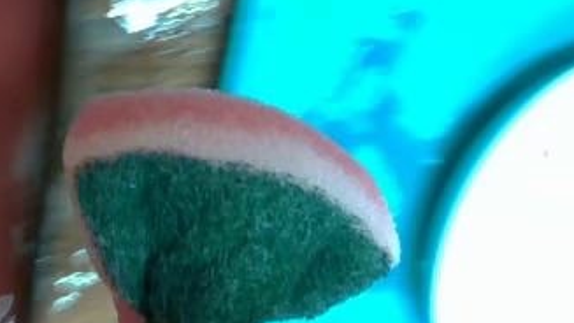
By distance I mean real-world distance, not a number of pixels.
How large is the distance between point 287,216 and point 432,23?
0.17 meters

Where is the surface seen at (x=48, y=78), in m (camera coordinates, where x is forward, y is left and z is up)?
(0.180, 0.080, 0.028)

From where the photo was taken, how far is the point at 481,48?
0.24 meters

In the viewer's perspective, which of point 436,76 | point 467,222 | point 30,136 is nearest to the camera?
point 30,136

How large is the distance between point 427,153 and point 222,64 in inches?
3.74

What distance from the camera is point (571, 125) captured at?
0.856 feet

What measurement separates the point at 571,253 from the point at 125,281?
0.835 feet

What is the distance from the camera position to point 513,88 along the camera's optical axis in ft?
0.82

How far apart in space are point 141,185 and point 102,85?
12.3 cm

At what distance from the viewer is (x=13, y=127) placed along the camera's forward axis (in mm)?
181

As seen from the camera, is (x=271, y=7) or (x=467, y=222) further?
(x=467, y=222)

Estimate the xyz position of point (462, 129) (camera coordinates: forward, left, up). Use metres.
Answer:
(0.248, -0.070, 0.014)

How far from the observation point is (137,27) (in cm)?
18.9

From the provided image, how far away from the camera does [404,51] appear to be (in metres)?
0.23

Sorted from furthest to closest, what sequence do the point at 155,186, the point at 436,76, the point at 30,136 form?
the point at 436,76 > the point at 30,136 > the point at 155,186

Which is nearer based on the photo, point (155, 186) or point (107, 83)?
point (155, 186)

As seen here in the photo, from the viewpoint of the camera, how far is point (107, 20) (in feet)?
0.61

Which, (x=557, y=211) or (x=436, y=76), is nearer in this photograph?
(x=436, y=76)

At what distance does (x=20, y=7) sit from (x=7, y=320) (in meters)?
0.11

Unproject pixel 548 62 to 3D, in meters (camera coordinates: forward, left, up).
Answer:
(0.253, -0.106, 0.041)

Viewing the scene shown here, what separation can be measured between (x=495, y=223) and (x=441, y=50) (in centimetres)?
8.2

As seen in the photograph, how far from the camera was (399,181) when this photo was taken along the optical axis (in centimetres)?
24.4

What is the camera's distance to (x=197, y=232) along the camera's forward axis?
8.0 cm
